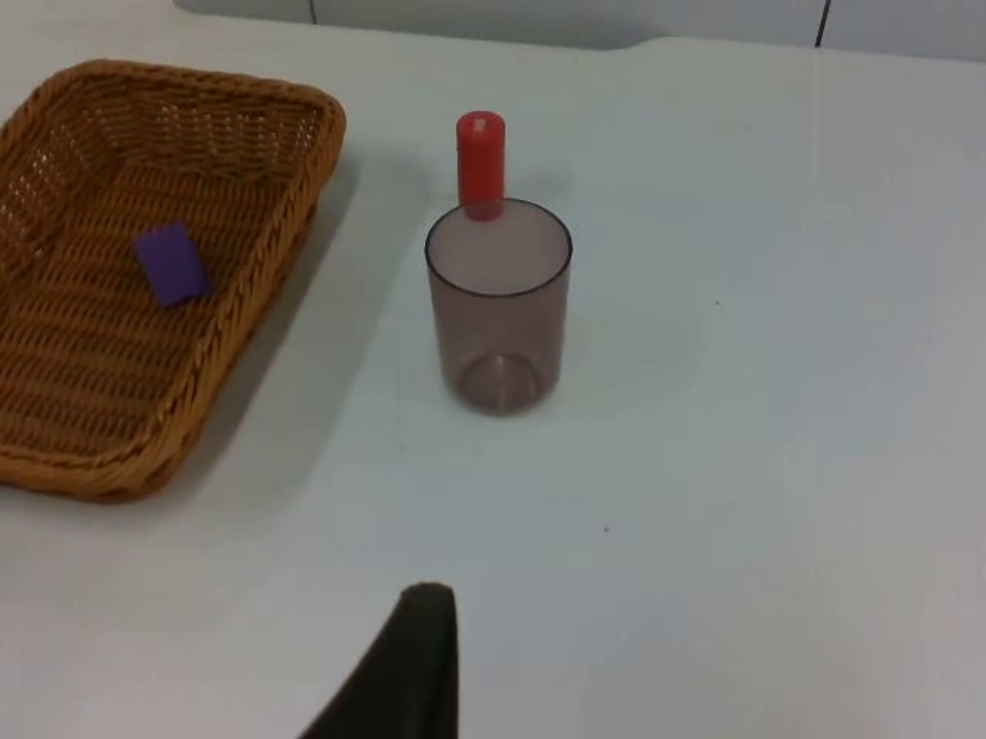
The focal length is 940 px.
If the robot shifts sideways to the camera's left, does it go toward or away from the basket near (262, 293)?
A) toward
B) away from
=> A
If you read the photo like a line of English text, does the purple block near (168, 262) come after or before the middle?
A) before
B) after
=> A
To bring the purple block near (168, 262) to the middle of the view, should the viewport pan right or left?
A) left
B) right
=> A
